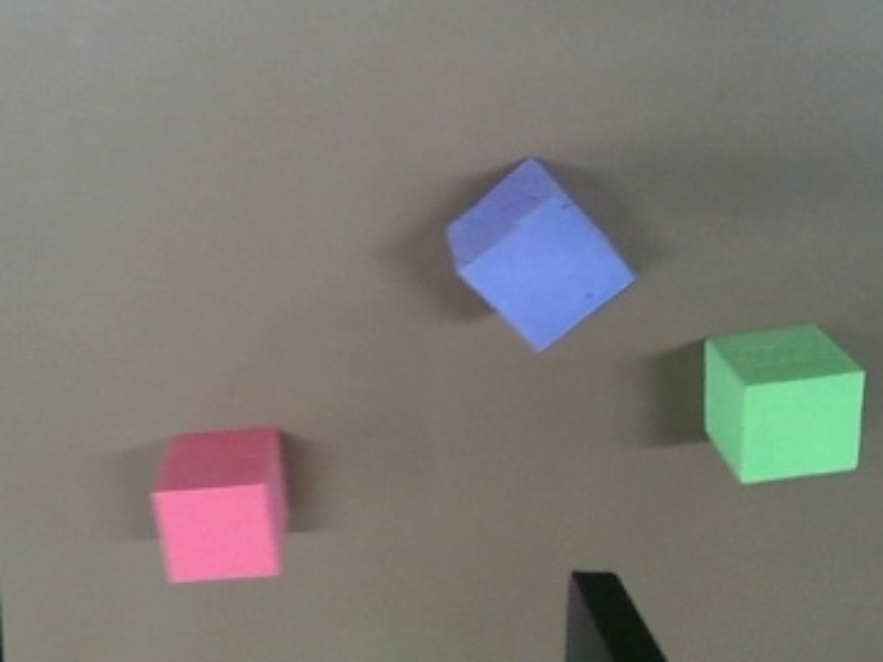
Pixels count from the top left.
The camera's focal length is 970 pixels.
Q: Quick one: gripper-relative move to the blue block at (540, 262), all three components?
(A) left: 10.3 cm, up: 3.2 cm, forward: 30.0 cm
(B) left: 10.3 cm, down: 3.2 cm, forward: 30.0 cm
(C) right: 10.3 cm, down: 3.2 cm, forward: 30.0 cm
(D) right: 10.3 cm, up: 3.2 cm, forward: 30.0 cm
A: (D)
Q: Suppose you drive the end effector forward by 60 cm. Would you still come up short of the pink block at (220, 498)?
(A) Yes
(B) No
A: (B)
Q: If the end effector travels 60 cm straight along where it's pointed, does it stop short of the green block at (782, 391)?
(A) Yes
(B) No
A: (B)
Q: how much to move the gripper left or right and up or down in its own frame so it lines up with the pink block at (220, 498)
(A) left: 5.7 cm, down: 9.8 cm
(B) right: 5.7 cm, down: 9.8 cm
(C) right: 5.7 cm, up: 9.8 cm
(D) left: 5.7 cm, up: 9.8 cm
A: (A)
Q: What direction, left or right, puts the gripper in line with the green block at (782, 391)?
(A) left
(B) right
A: (B)
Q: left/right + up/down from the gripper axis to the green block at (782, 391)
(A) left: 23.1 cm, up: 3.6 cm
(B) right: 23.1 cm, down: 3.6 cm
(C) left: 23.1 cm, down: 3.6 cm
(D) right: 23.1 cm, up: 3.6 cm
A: (B)
